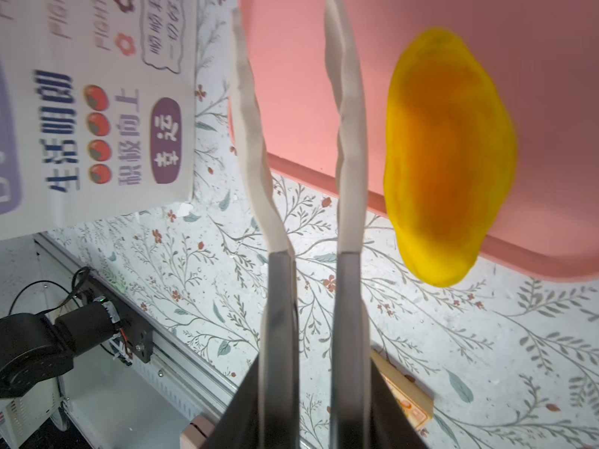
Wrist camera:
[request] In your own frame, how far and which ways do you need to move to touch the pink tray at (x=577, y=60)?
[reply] right 13.0 cm, then up 9.7 cm, then forward 7.8 cm
